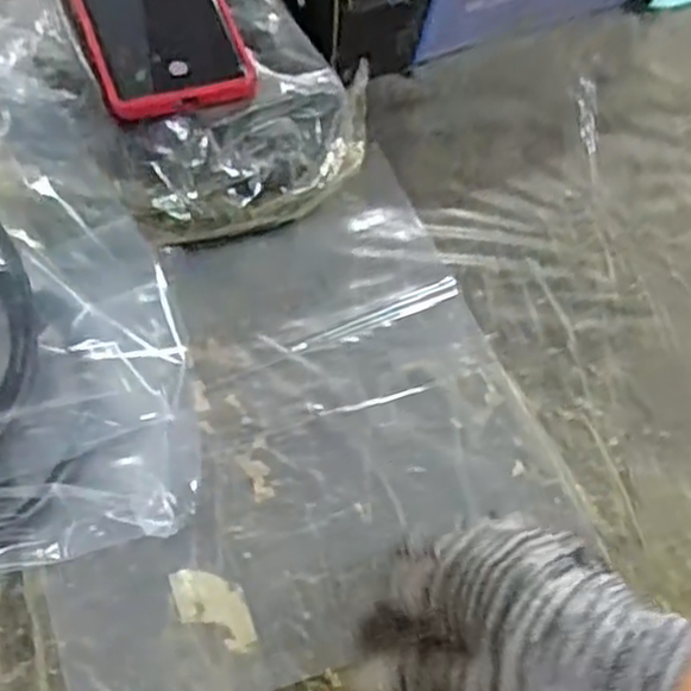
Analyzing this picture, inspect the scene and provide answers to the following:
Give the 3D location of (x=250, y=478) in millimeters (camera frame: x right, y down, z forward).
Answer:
(-46, 66, 401)

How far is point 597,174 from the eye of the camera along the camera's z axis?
0.55 metres

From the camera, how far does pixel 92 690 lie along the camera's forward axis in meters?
0.33

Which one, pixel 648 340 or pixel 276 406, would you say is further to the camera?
pixel 648 340

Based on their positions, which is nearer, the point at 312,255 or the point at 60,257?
the point at 60,257

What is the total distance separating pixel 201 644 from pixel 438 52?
417mm

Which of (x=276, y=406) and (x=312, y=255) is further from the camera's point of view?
(x=312, y=255)

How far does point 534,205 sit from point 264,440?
0.764 ft

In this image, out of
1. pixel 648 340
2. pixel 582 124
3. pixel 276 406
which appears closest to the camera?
pixel 276 406

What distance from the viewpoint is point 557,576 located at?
0.29 m

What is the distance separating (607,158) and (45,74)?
33.5 centimetres

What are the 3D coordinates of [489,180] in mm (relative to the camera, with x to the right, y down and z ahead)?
(88, -97, 543)

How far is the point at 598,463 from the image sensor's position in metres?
0.42

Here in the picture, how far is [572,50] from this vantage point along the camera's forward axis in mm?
620

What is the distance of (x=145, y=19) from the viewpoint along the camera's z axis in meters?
0.49

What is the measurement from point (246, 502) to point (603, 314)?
9.08 inches

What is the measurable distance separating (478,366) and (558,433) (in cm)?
5.6

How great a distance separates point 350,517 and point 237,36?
0.27 metres

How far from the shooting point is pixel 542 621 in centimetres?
27.3

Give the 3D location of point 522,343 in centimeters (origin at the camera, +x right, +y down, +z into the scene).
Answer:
(9.7, 0.1, 46.5)

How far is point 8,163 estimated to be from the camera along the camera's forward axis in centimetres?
43.6

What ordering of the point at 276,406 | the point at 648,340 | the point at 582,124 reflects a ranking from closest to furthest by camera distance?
1. the point at 276,406
2. the point at 648,340
3. the point at 582,124

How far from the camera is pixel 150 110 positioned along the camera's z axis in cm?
46.5
